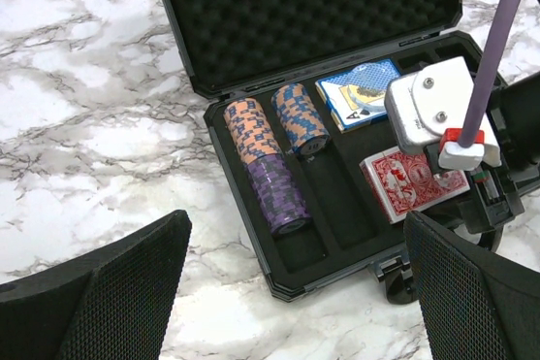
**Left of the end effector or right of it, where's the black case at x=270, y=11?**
Left

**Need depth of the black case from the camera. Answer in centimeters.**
~39.9 cm

